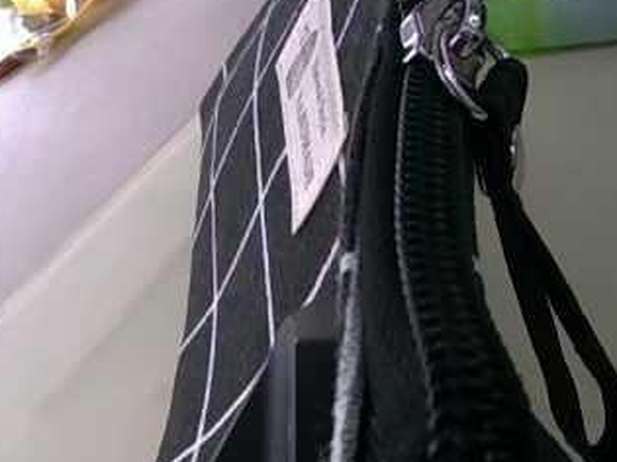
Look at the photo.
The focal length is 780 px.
Operator: Find the distance between point <490, 329> and the camera. Answer in metres. Number only.
Robot: 0.067
Operator: Which is farther out, point <75, 183> or point <306, 253>?
Robot: point <75, 183>
Operator: Does the camera see point <198, 184> from a shorter distance than point <300, 141>?
Robot: no
Operator: Tell me by how much point <138, 233> is farther from the camera than point <614, 169>. Answer in metres. Number only.
Robot: 0.046
